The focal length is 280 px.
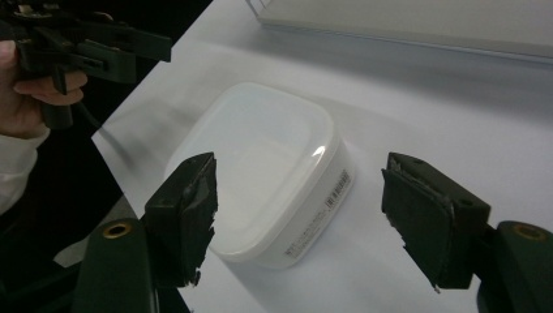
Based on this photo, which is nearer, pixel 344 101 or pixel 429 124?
pixel 429 124

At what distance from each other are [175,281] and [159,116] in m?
0.373

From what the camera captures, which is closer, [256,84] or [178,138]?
[256,84]

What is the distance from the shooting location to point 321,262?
197 millimetres

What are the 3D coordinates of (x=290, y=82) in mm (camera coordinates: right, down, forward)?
(16, -80, 304)

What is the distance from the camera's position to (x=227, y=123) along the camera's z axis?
0.218 m

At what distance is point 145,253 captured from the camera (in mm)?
60

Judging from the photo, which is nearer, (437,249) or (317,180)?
(437,249)

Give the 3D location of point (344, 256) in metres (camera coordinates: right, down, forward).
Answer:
(0.047, 0.067, 0.191)

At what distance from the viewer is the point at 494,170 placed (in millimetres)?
171

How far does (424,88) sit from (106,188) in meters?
1.350

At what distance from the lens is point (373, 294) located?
0.172m

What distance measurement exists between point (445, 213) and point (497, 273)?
0.052 feet

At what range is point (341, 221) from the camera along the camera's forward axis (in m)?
0.204

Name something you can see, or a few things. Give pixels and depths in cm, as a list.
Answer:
- container (268, 162): 18.0 cm

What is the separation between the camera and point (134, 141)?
408mm

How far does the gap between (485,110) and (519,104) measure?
0.018m

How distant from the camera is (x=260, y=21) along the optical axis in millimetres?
382
